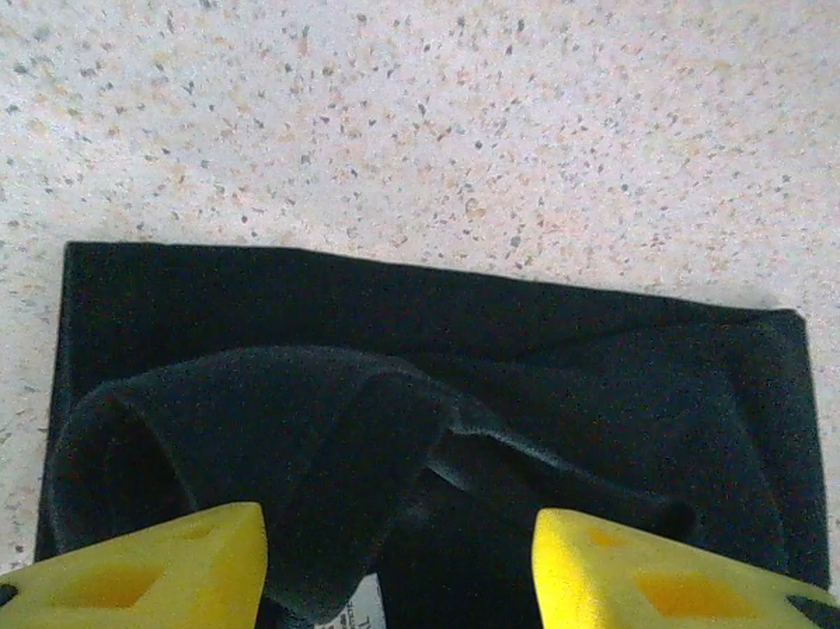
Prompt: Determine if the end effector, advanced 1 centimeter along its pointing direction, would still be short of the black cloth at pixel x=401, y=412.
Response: Yes.

